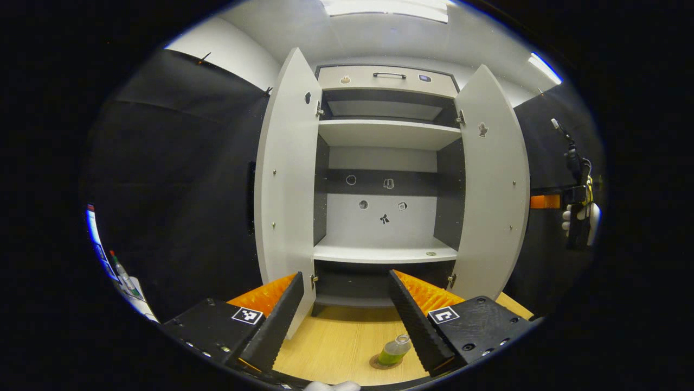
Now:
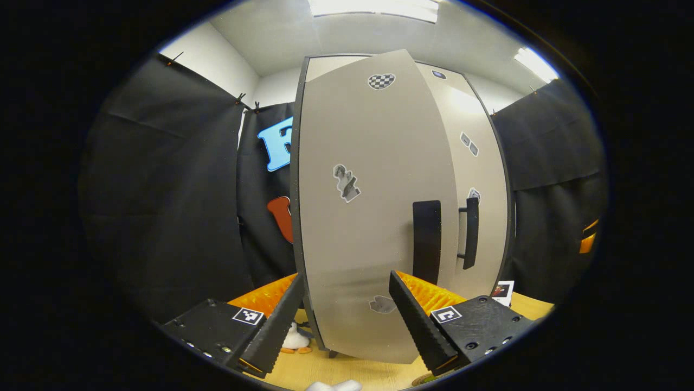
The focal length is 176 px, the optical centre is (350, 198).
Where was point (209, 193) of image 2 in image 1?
[240, 169]
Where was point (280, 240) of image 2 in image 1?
hidden
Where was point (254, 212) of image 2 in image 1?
hidden
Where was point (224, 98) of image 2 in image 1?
[252, 90]
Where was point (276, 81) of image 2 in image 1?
hidden
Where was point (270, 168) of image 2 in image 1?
hidden
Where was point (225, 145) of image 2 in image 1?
[256, 131]
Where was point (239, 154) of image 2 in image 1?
hidden
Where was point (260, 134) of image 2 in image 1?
hidden
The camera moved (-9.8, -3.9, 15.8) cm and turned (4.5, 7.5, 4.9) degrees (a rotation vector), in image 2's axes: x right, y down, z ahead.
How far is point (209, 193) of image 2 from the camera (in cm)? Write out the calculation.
Same point in image 1: (240, 169)
Lens distortion: too large to triangulate
Depth by eye ≈ 61.6 cm
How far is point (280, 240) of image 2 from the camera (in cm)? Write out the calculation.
Same point in image 1: hidden, so can't triangulate
Depth by eye ≈ 91.9 cm
